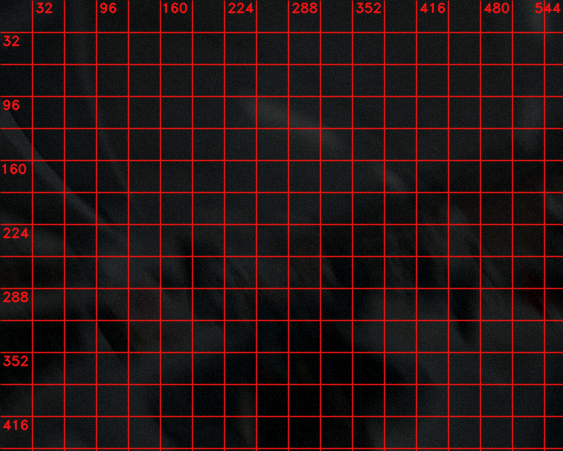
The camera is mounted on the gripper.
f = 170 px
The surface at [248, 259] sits five hundred twenty-eight centimetres from the camera.
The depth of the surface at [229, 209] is four hundred sixty-five centimetres.
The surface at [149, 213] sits three hundred seventy-three centimetres from the camera.
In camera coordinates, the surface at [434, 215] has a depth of three hundred thirty-seven centimetres.
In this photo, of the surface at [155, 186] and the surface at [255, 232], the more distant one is the surface at [255, 232].
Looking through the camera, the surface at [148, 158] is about two hundred twenty-nine centimetres away.
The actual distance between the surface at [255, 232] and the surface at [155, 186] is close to two hundred ninety-three centimetres.
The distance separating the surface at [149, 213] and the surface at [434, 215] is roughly six hundred ninety-three centimetres.
